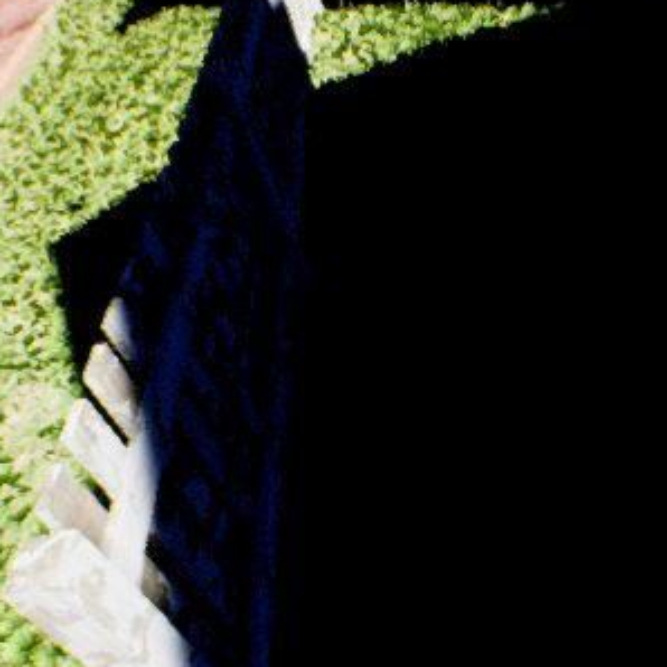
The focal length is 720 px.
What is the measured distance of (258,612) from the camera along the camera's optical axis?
2348 mm

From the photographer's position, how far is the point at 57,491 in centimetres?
159

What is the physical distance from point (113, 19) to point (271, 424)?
10182 millimetres

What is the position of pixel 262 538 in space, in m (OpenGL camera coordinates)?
(-0.24, -0.75, -2.58)

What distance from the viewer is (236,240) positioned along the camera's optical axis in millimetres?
3322

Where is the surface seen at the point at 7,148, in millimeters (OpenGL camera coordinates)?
(-3522, 1977, -8594)

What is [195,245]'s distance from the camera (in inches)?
106

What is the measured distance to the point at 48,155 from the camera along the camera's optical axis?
7.99m

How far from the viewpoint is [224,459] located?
8.26 feet

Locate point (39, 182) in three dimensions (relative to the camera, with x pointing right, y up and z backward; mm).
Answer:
(-2805, 1420, -7515)

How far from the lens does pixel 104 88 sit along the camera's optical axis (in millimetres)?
8881

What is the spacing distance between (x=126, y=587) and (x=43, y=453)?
3.64 metres

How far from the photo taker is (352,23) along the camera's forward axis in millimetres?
7940

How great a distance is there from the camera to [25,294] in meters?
6.21
